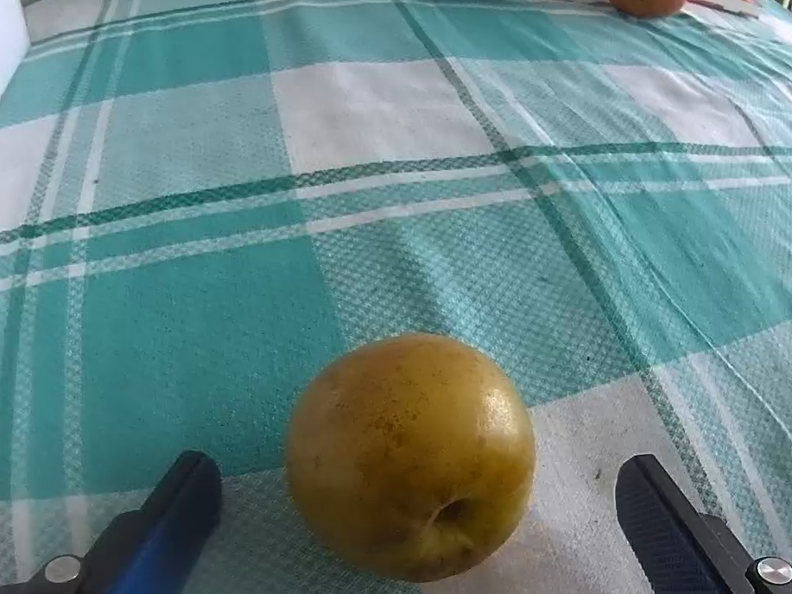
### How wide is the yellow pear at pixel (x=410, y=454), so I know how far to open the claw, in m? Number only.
0.046

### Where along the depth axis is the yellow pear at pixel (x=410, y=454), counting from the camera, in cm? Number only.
8.2

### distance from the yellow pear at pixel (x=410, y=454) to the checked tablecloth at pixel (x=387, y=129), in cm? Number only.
14.9

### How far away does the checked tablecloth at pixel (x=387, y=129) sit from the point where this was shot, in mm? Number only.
198

